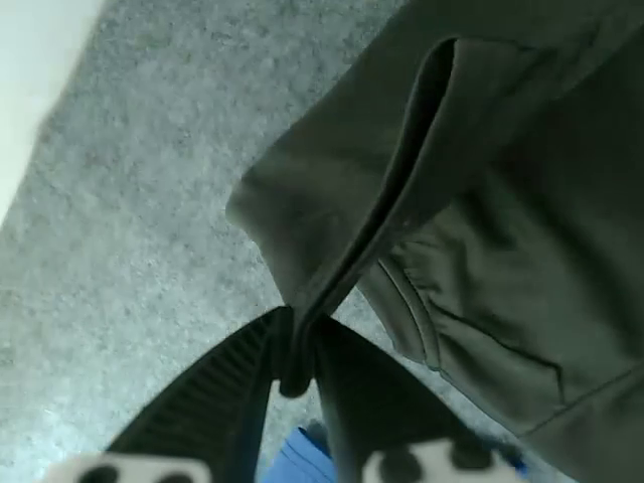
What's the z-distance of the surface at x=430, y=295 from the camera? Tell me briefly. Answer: Along the camera's viewing axis, the surface at x=430, y=295 is 23.8 centimetres out.
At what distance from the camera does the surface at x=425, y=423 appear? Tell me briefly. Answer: The depth of the surface at x=425, y=423 is 8.5 centimetres.
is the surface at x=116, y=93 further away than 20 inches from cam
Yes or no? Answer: no
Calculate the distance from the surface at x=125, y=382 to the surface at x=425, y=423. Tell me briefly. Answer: The surface at x=125, y=382 and the surface at x=425, y=423 are 28.8 centimetres apart.
